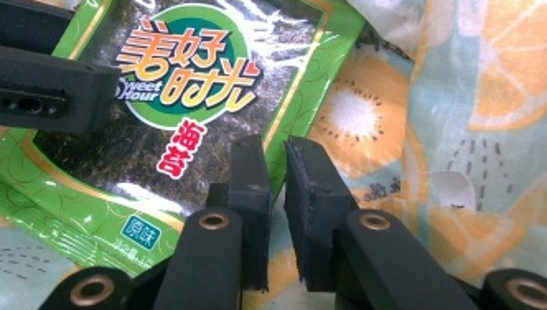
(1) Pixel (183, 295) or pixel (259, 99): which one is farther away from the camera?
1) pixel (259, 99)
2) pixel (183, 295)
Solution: 1)
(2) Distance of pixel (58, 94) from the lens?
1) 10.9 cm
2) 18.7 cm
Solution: 1)
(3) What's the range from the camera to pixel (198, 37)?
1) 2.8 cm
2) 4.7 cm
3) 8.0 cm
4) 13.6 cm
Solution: 4)
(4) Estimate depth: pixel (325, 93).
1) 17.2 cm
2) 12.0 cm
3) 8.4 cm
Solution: 2)
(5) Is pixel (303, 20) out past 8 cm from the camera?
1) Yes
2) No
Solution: 1)
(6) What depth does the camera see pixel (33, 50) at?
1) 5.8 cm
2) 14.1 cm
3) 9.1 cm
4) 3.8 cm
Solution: 2)
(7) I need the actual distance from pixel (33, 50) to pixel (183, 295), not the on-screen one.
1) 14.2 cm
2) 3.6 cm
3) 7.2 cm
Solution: 1)
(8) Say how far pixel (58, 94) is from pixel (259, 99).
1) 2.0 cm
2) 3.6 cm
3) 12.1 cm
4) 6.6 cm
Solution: 4)
